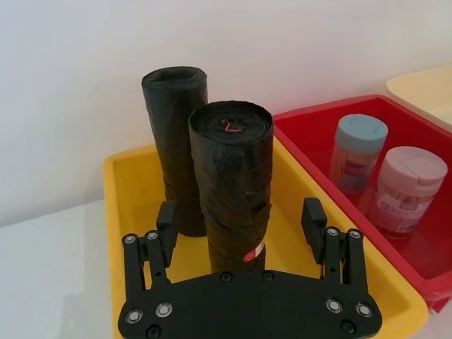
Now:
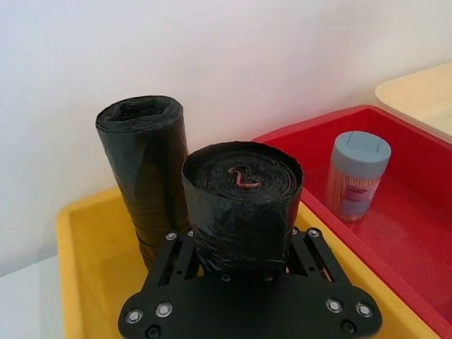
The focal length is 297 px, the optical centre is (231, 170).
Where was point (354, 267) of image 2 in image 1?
[333, 212]
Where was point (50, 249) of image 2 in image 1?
[96, 194]
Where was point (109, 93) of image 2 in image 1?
[151, 67]
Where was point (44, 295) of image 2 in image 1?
[87, 228]
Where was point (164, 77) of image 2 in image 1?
[195, 57]
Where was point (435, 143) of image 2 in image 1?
[433, 131]
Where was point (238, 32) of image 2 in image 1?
[260, 22]
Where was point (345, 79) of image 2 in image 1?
[360, 71]
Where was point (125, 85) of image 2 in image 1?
[163, 61]
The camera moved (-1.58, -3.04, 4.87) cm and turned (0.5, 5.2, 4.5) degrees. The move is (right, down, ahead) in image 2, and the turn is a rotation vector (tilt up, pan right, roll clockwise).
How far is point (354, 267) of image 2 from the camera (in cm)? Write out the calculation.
In image 1: (333, 212)
Lens distortion: small
Corrected for the turn = (333, 212) rotated by (-0.5, -5.2, -4.5) degrees = (307, 207)
Shift in y = 207 - 267 = -60 px
Pixels from centre = 207 - 170 = 37 px
Depth = (focal length * move down - pixels from centre * move ahead) / shift = (297 * (-3.04) - 37 * 4.87) / (-60) = (-902.88 - 180.19) / (-60) = -1083.07 / (-60) = 18.1 cm
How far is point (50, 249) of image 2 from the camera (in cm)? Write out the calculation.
In image 1: (96, 194)
Lens distortion: small
Corrected for the turn = (96, 194) rotated by (-0.5, -5.2, -4.5) degrees = (64, 210)
Shift in y = 210 - 249 = -39 px
Pixels from centre = 210 - 170 = 40 px
Depth = (focal length * move down - pixels from centre * move ahead) / shift = (297 * (-3.04) - 40 * 4.87) / (-39) = (-902.88 - 194.8) / (-39) = -1097.68 / (-39) = 28.1 cm
